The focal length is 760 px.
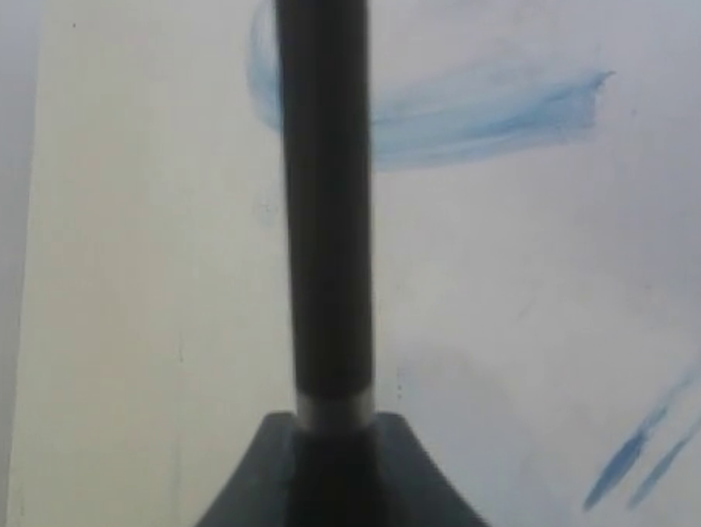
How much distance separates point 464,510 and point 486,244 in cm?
11.4

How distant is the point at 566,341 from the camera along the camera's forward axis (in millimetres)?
174

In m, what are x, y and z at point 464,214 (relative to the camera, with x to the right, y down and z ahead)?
(0.030, -0.013, 0.199)

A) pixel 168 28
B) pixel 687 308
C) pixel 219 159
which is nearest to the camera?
pixel 687 308

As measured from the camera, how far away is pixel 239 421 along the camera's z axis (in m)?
0.29

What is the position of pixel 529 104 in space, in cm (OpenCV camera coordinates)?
(4.3, -3.8, 18.4)

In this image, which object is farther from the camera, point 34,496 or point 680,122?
point 34,496

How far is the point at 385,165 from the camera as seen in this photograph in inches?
8.84

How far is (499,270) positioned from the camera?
0.623 feet

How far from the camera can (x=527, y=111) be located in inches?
7.26

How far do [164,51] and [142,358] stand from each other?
145mm

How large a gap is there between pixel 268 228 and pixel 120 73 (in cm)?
16.8

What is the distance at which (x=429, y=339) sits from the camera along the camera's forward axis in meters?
0.21

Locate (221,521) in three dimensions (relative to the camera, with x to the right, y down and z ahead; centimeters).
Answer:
(-1.5, 2.9, 8.5)

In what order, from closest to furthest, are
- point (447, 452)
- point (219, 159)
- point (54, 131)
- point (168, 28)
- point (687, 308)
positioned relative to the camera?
point (687, 308) → point (447, 452) → point (219, 159) → point (168, 28) → point (54, 131)

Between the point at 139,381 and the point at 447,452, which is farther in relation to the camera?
the point at 139,381

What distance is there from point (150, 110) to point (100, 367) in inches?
5.63

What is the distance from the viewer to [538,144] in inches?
7.15

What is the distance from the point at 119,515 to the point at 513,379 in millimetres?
270

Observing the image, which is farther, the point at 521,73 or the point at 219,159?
the point at 219,159

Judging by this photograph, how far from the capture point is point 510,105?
0.19 metres

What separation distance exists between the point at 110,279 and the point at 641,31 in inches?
12.07

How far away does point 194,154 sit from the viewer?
32.2 centimetres
